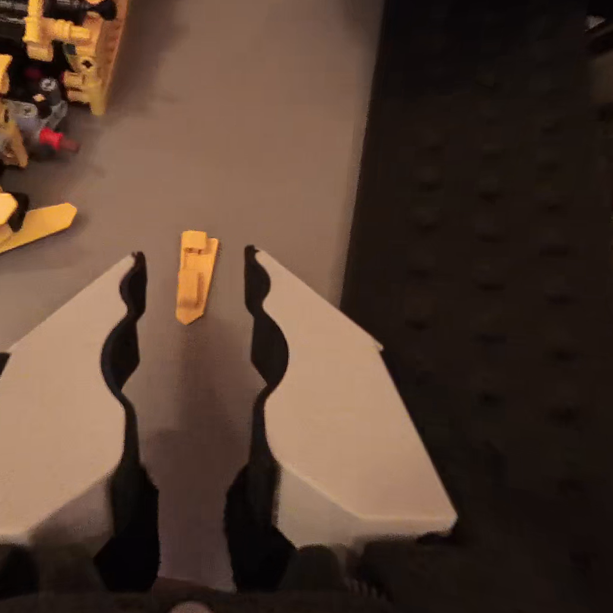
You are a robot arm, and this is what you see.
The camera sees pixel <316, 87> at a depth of 25 centimeters.
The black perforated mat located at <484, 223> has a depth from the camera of 21 centimeters.
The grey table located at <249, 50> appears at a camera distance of 25 centimeters.
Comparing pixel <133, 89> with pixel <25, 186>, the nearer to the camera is pixel <25, 186>.
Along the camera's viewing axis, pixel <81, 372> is 8 centimeters out.
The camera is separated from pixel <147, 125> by 21 centimeters.
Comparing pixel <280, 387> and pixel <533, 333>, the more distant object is pixel <533, 333>.
